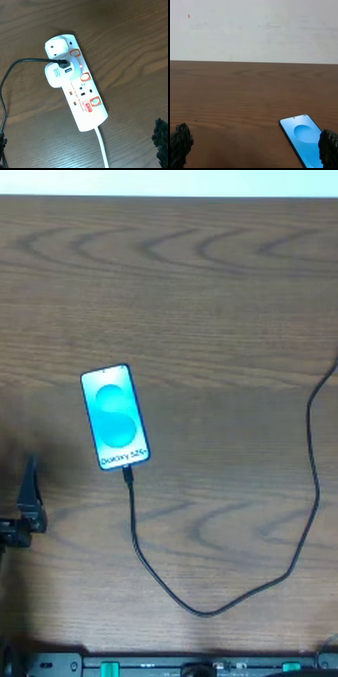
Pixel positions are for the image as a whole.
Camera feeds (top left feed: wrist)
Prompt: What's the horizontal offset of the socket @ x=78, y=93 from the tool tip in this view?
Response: Looks like 11 millimeters right.

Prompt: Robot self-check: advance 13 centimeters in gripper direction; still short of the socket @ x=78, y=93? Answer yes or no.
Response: Yes

